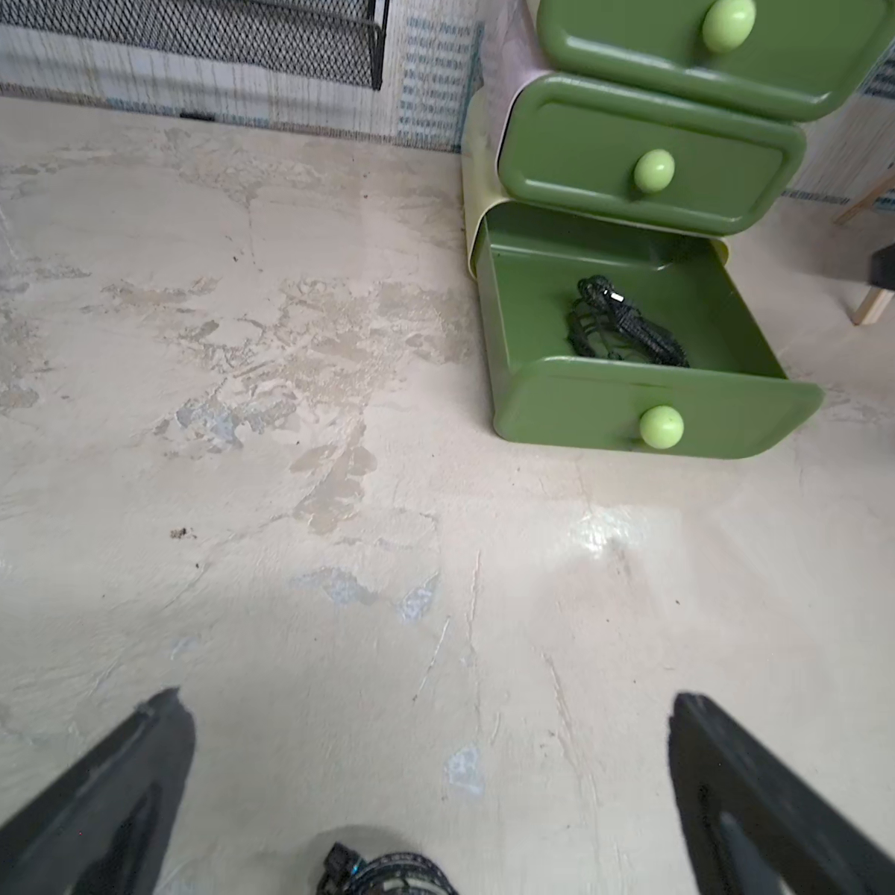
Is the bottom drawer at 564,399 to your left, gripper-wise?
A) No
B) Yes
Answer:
A)
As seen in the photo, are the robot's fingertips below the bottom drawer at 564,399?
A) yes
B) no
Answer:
A)
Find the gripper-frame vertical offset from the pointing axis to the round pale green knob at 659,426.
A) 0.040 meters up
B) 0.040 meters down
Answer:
B)
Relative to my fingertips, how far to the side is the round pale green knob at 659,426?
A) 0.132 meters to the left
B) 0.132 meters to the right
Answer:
B)
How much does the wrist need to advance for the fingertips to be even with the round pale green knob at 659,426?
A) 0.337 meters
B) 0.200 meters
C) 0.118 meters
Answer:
B)
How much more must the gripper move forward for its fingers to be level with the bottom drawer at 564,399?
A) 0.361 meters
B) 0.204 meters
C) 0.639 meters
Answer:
B)
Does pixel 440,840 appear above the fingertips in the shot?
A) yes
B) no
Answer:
B)
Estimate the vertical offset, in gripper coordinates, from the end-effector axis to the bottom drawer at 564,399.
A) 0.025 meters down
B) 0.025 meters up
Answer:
A)
